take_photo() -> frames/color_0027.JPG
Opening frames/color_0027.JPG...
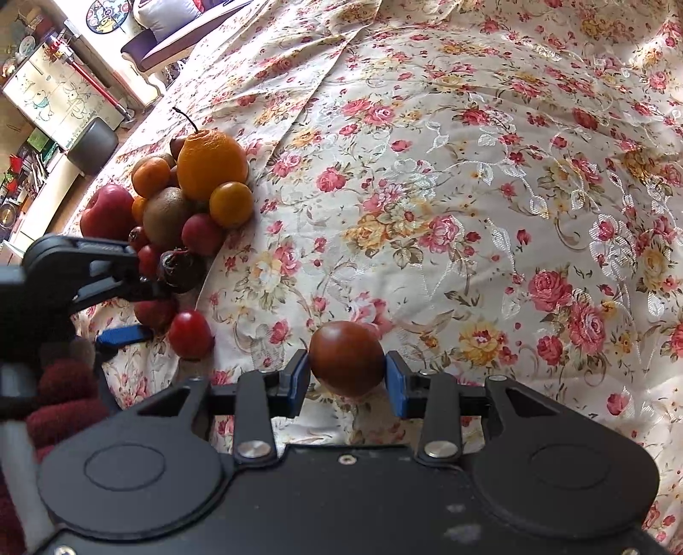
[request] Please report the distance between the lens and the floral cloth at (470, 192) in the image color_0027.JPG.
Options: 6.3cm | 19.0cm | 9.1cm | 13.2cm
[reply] 19.0cm
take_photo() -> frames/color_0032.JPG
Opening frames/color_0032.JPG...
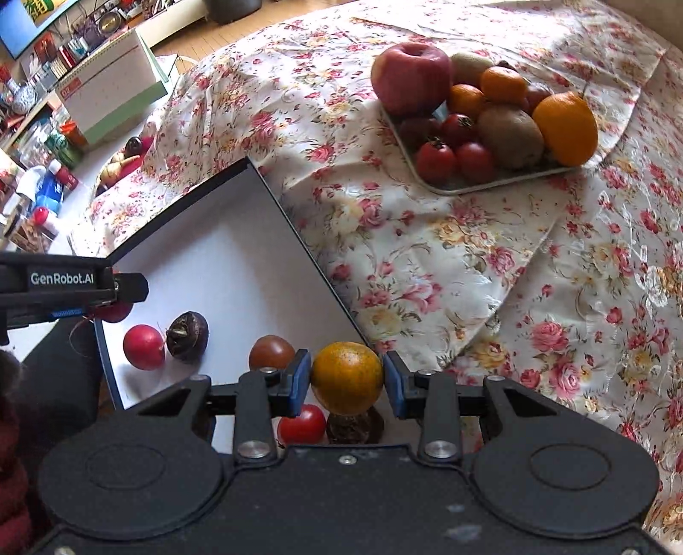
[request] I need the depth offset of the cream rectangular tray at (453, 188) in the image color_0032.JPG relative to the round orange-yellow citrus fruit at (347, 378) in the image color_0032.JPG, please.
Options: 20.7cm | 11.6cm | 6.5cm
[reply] 11.6cm
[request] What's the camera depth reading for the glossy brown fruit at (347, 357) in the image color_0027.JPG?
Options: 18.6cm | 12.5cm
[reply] 12.5cm
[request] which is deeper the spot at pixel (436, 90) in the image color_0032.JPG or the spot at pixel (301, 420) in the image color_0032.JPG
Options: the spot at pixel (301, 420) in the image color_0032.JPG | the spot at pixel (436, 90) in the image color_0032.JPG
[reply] the spot at pixel (436, 90) in the image color_0032.JPG
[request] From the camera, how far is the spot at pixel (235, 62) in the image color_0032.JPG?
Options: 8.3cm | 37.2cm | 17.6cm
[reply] 37.2cm
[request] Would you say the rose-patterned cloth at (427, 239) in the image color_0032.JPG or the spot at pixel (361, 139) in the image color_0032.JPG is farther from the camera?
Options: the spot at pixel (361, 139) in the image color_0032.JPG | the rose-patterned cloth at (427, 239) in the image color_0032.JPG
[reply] the spot at pixel (361, 139) in the image color_0032.JPG
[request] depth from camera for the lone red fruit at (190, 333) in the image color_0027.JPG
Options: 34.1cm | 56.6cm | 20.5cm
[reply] 20.5cm
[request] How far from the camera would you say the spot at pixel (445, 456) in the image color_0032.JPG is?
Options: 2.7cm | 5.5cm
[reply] 5.5cm
